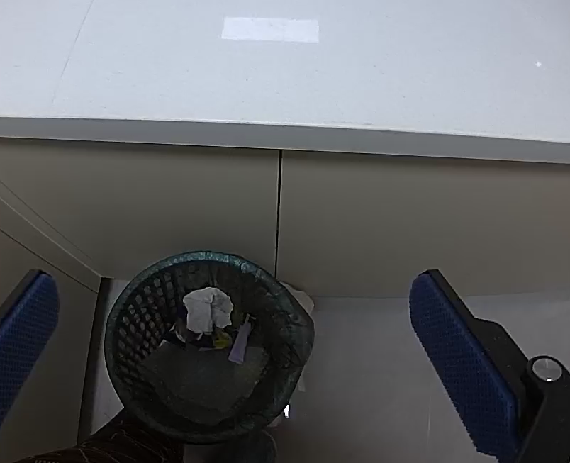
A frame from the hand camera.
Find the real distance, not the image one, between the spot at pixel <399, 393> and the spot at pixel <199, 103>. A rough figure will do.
37 in
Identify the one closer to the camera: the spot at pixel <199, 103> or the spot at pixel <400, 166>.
The spot at pixel <199, 103>
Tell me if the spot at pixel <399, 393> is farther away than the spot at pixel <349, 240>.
Yes
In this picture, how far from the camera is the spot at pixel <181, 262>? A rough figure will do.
25 in
